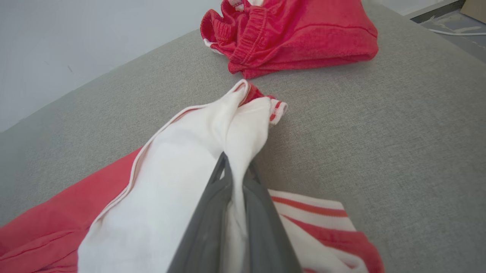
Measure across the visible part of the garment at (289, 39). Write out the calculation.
Real size ~ 19.2 cm
Edge pixels: (203, 39), (376, 39)
Apparent size = 376 - 203 = 173 px
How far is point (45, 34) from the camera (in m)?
0.395
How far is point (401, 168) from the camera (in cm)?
13.4
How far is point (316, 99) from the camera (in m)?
0.178
